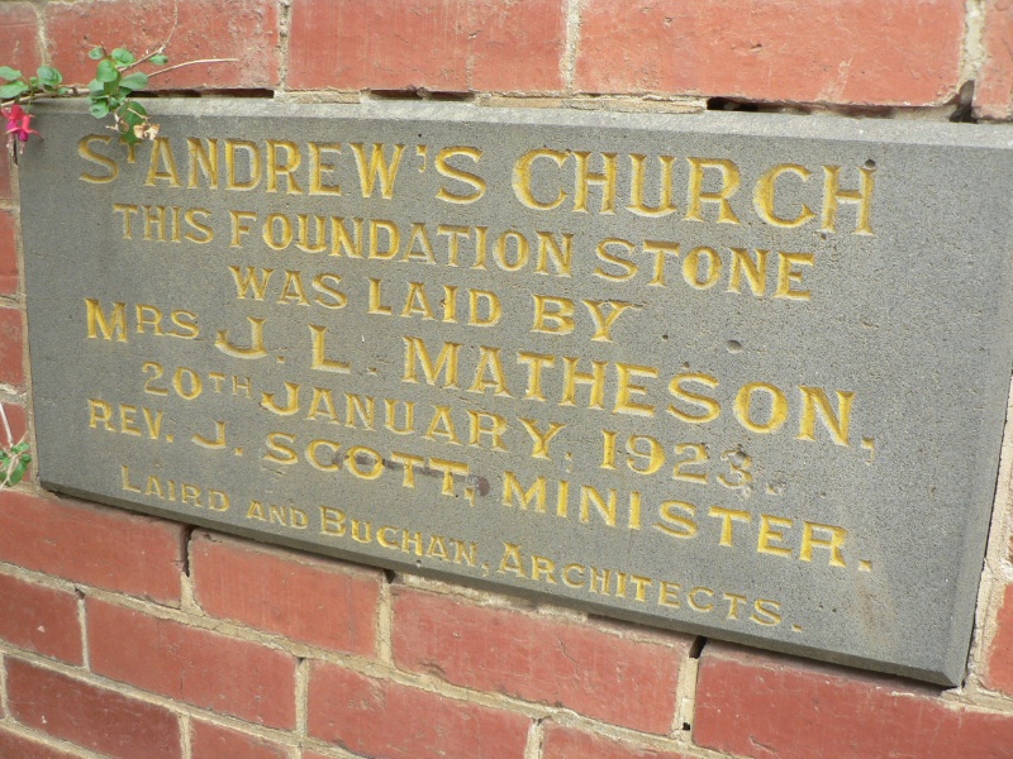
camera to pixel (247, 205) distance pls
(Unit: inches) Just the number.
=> 42.7
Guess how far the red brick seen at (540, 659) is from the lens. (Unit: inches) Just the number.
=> 43.3
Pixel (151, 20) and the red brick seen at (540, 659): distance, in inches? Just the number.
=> 22.5
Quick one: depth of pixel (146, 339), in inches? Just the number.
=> 45.0
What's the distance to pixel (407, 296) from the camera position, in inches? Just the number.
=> 41.5
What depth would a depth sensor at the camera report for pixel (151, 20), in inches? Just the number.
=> 44.1
